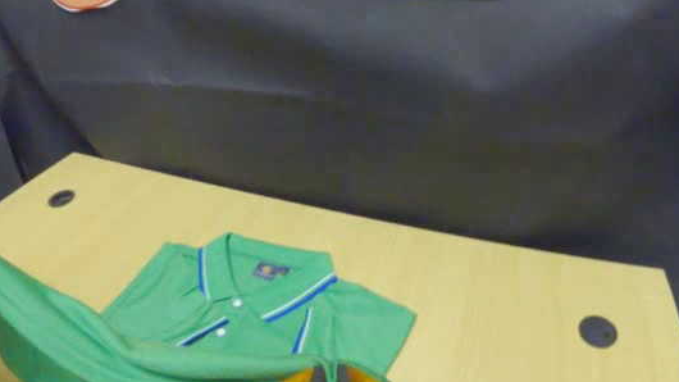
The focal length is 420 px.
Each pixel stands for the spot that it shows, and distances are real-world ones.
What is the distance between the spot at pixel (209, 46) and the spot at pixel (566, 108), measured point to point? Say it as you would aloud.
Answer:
forty-five centimetres
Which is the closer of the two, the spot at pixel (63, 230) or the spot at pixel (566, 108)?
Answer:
the spot at pixel (566, 108)
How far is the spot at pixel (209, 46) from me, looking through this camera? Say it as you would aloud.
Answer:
fifty centimetres
